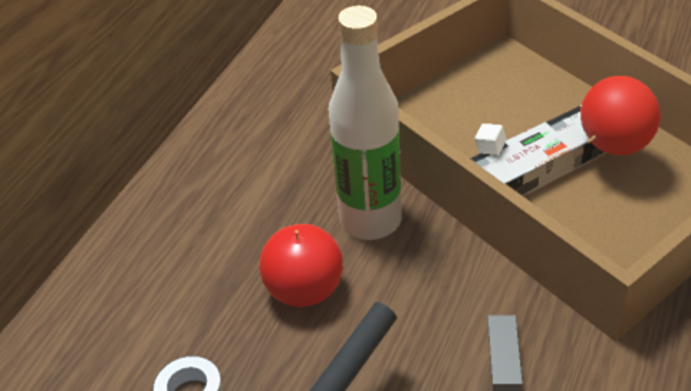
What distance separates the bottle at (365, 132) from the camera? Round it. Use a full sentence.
The range from the camera to the bottle at (365, 132) is 31 in.

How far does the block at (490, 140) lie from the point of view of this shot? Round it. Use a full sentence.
Seen from the camera, the block at (490, 140) lies at a depth of 35 in.

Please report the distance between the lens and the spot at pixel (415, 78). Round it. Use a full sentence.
The image puts the spot at pixel (415, 78) at a depth of 41 in.

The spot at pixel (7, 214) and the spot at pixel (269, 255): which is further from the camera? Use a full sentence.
Of the spot at pixel (7, 214) and the spot at pixel (269, 255), the one with the larger depth is the spot at pixel (7, 214).

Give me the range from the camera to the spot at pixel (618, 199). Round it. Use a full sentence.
The depth of the spot at pixel (618, 199) is 36 in.

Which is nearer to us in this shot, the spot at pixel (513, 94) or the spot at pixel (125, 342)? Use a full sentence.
Between the spot at pixel (513, 94) and the spot at pixel (125, 342), the one more in the foreground is the spot at pixel (125, 342).

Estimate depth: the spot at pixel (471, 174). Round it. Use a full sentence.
The distance between the lens and the spot at pixel (471, 174) is 33 in.

